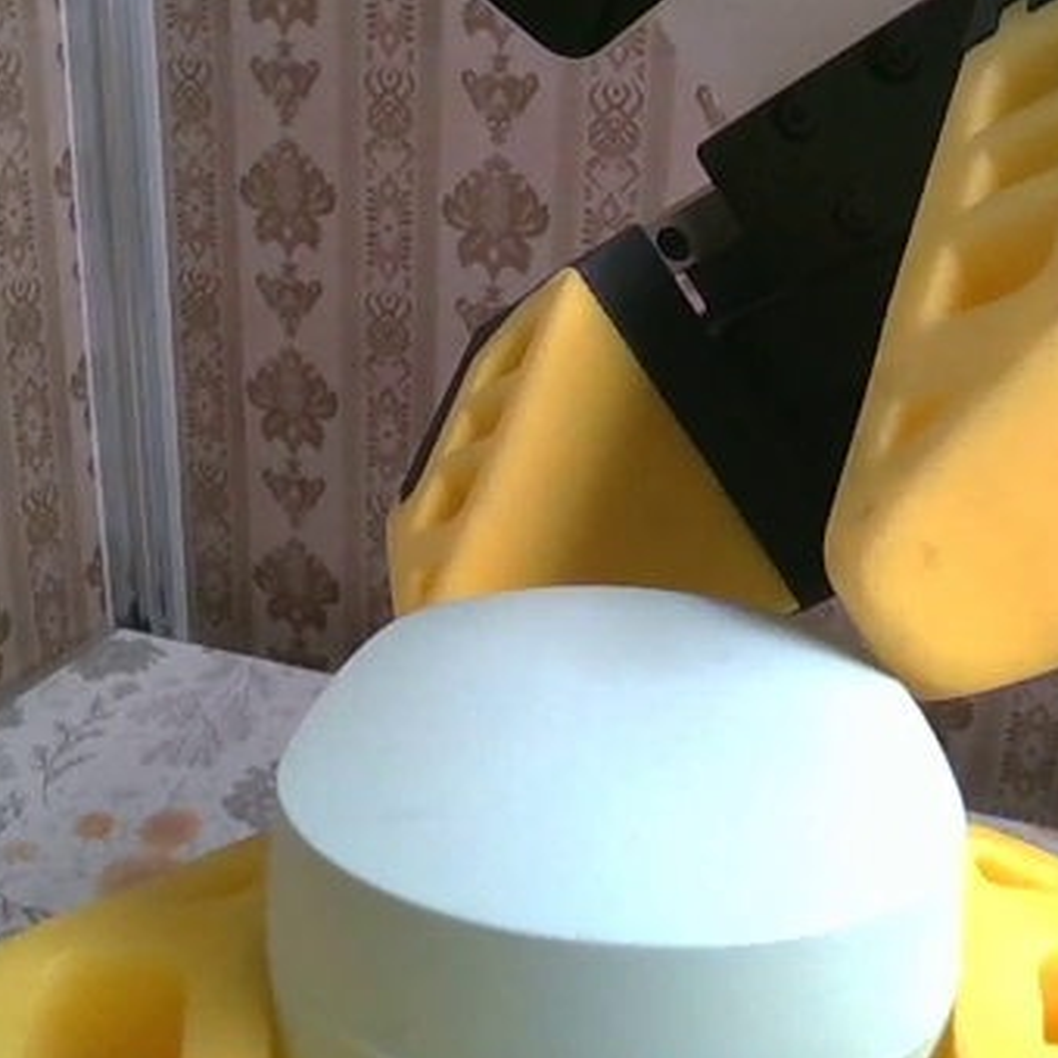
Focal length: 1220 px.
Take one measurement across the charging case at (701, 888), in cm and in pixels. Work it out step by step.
Real size ≈ 3.5 cm
Edges: (269, 888), (963, 888)
Size in the image = 963 - 269 = 694 px
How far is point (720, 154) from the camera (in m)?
0.16
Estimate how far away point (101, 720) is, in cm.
71.6
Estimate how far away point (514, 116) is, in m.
0.71
